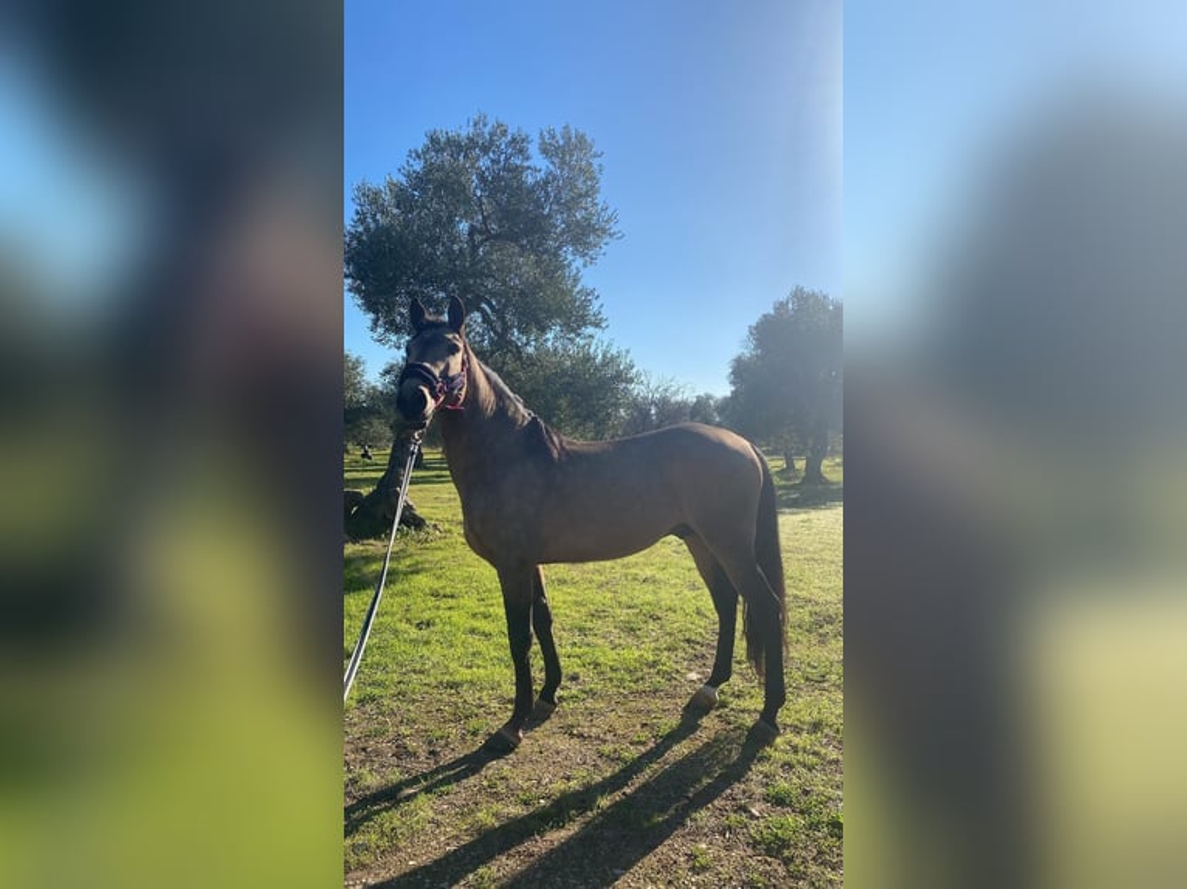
(1) What's the depth to the bay horse at pixel column 595, row 511?
Solution: 3.05 meters.
